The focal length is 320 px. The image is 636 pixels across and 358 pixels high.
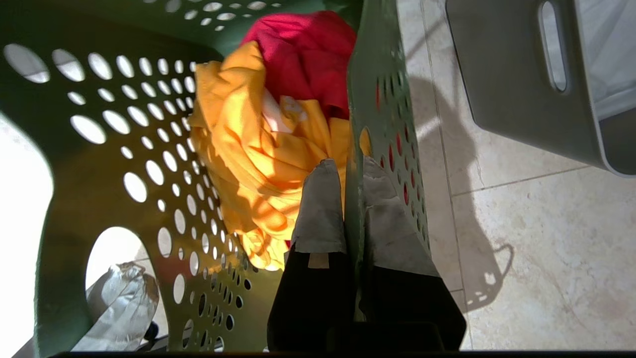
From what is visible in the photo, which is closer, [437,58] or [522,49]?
[522,49]

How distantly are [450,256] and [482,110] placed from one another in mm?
300

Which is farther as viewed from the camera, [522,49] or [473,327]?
[473,327]

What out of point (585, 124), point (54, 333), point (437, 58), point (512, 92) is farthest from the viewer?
point (437, 58)

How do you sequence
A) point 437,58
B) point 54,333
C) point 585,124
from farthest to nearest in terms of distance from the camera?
point 437,58
point 585,124
point 54,333

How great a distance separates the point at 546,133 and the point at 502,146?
24.4cm

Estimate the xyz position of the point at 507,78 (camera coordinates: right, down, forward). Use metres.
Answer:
(0.238, -0.129, 0.403)

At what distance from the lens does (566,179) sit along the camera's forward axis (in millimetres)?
599

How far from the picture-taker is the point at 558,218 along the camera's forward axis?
0.619 meters

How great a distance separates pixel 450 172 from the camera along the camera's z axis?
0.610 m

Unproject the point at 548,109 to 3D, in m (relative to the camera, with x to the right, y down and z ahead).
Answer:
(0.245, -0.075, 0.340)

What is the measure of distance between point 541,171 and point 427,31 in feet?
1.109

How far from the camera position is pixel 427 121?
23.22 inches

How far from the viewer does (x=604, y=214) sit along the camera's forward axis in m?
0.611

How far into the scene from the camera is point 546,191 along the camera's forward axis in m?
0.608

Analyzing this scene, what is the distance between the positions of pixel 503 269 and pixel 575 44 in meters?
0.509

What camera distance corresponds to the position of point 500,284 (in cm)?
65.9

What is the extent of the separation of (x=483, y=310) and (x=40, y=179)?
971 millimetres

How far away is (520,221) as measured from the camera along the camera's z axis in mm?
625

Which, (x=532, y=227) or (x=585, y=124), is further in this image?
(x=532, y=227)

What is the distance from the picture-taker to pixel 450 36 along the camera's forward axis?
21.49 inches

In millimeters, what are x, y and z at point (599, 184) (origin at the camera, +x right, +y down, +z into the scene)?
(529, 9, 598)

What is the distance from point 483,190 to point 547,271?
0.225m
